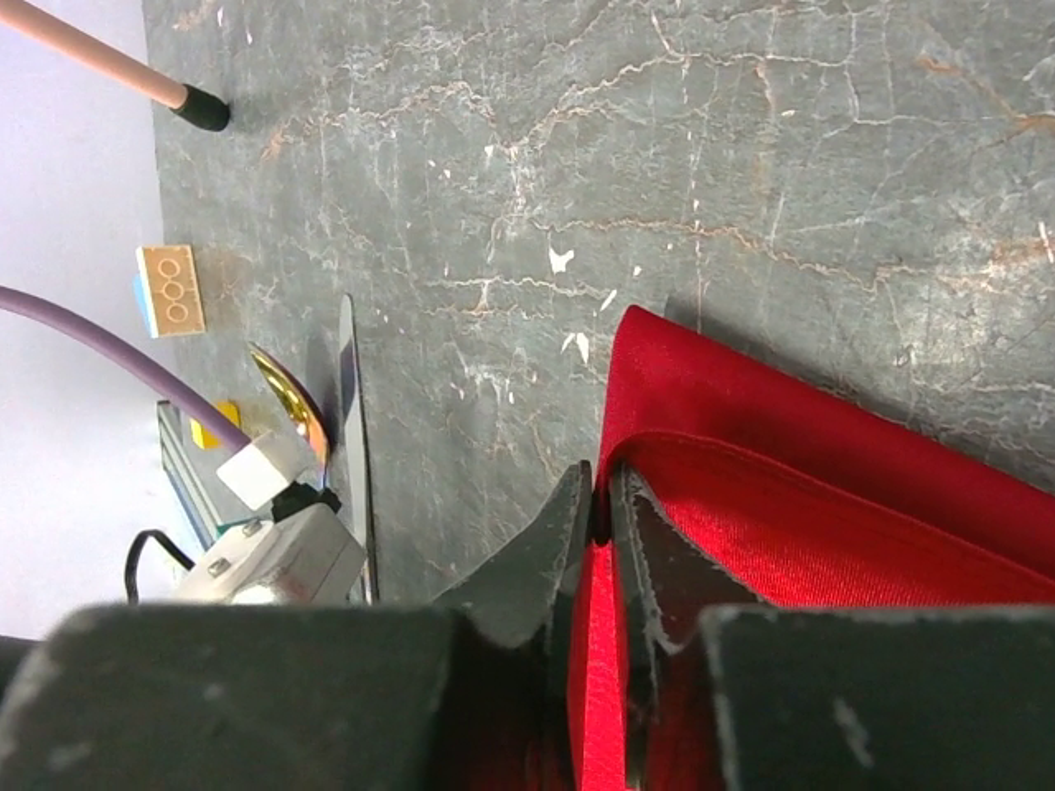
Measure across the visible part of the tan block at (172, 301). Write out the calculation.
Actual size ~ 6.3 cm
Edges: (164, 246), (177, 334)
Apparent size = sqrt((177 - 164)**2 + (334 - 246)**2) = 89 px
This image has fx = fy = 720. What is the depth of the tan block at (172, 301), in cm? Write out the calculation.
Distance = focal length * actual size / apparent size = 720 * 6.3 / 89 = 51.0 cm
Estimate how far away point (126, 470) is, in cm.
73.2
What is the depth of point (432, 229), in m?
0.251
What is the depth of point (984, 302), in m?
0.119
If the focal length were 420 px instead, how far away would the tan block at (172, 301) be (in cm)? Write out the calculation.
Distance = focal length * actual size / apparent size = 420 * 6.3 / 89 = 29.7 cm
